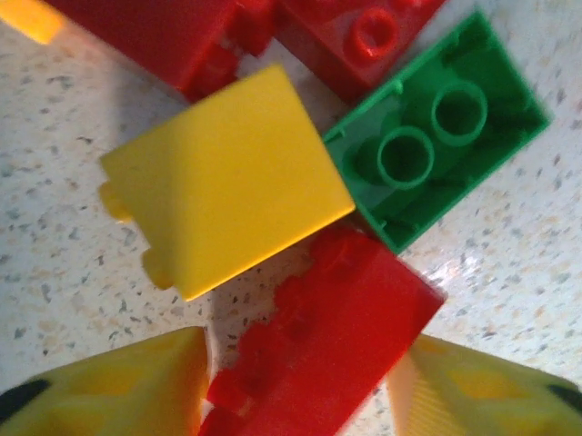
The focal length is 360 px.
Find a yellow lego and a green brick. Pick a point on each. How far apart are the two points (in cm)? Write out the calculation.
Yellow lego: pixel (233, 181), depth ≈ 6.6 cm
Green brick: pixel (457, 113), depth ≈ 8.5 cm
Offset in the image plane ≈ 5.4 cm
Depth offset = 8.5 - 6.6 = 1.9 cm
Distance = √(offset in the image plane² + depth offset²) = √(5.4² + 1.9²) = 5.7 cm
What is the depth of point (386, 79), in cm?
7.9
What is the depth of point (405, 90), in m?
0.089
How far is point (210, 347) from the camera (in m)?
0.102
